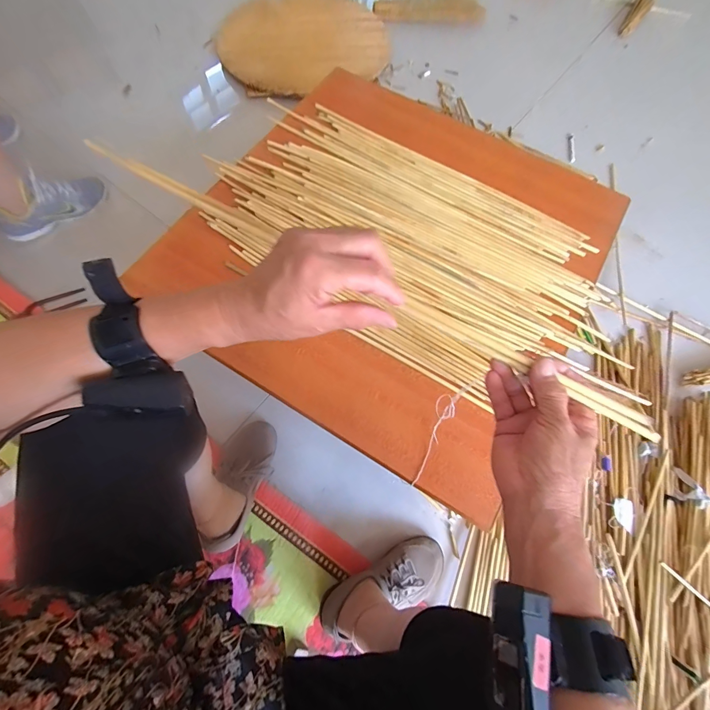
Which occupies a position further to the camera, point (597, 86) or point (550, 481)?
point (597, 86)

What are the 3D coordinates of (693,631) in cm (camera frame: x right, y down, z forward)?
(60.5, 49.5, 61.7)

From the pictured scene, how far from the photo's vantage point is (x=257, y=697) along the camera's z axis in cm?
31.6

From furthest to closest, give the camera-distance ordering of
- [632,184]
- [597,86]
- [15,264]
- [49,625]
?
[597,86] → [632,184] → [15,264] → [49,625]

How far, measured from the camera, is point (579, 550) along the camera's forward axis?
0.240m

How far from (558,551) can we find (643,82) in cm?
168.1

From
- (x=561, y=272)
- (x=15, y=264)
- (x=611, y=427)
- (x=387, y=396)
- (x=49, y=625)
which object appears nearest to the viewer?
(x=49, y=625)

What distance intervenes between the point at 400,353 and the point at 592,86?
51.09 inches

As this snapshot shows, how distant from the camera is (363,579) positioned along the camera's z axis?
1.947 feet

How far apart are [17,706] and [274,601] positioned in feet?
1.755

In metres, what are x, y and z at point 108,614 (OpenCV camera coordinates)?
(-0.186, 0.196, 0.261)

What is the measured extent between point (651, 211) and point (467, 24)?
3.152 ft

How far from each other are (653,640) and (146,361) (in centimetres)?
94.7

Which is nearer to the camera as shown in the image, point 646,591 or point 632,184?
point 646,591

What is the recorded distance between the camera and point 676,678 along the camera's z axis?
601 millimetres

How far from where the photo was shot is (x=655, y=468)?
0.721 metres

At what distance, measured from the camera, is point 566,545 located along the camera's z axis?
0.243 m

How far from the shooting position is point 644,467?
0.726m

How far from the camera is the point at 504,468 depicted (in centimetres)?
29.0

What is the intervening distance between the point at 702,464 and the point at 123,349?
1.028 meters

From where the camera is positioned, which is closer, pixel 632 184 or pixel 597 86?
pixel 632 184

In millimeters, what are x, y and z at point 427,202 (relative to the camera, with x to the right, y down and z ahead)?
(138, -292, 660)

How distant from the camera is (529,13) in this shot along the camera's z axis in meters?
1.356
